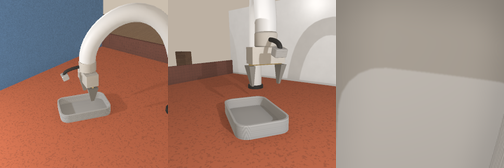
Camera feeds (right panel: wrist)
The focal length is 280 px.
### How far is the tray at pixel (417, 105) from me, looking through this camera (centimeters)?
22.2 centimeters.

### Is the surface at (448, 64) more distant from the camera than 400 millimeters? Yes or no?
No.

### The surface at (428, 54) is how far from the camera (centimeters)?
21.4 centimeters.

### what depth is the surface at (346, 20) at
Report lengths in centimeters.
19.6 centimeters.

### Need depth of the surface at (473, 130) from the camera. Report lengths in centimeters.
23.7 centimeters.

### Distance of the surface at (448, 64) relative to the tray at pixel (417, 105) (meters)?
0.040 meters.

